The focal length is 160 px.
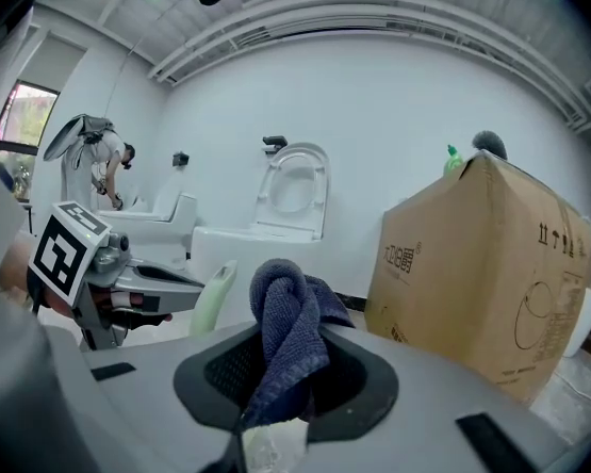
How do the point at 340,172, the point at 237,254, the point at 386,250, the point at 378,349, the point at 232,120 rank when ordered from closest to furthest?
the point at 378,349 < the point at 237,254 < the point at 386,250 < the point at 340,172 < the point at 232,120

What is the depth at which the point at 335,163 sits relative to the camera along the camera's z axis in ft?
3.283

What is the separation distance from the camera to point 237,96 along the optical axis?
1.246 m

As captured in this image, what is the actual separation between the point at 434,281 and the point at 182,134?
2.377 metres

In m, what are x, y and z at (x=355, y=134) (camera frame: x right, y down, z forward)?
(0.408, -0.693, 0.963)

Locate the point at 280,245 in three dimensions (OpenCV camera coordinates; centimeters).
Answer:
(-3.3, 2.0, 35.7)

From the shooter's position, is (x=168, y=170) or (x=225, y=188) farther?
(x=168, y=170)

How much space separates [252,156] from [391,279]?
48.84 inches

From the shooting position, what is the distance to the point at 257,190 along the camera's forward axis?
45.96 inches

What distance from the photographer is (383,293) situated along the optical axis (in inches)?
24.38

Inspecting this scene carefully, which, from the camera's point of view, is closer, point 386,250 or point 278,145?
point 386,250

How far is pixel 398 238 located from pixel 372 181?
519 millimetres

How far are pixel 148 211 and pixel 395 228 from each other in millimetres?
2239

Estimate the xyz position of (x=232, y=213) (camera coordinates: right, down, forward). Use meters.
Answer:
(-0.503, -0.186, 1.231)

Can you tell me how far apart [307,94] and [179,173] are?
124.3 centimetres

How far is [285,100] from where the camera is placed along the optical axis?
1106 mm

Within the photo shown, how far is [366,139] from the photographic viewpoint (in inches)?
37.04

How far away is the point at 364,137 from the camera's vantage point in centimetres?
94.5

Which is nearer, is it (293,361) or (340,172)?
(293,361)

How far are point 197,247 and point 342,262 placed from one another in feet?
2.786

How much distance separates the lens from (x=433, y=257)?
302mm

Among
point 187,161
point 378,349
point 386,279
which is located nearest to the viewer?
point 378,349

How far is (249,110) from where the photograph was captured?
1.202 metres
